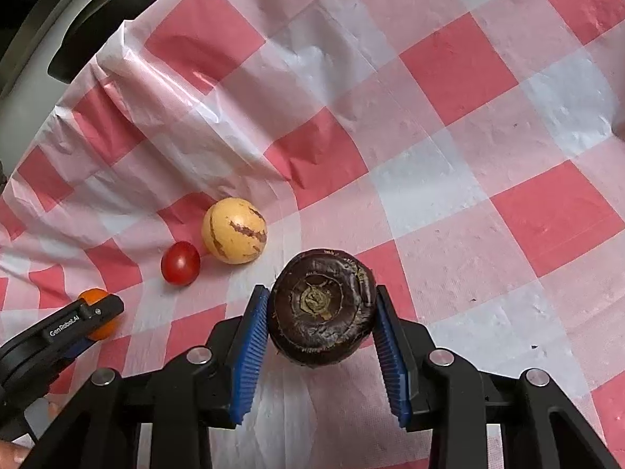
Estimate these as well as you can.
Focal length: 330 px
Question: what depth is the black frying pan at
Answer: 336 mm

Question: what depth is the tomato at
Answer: 224 mm

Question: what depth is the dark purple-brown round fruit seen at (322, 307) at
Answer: 104 mm

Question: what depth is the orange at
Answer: 218 mm

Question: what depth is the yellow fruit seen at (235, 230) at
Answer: 194 mm

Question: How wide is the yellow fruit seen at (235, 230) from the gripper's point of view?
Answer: 42 mm

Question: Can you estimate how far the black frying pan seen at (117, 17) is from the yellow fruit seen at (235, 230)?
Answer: 403 mm

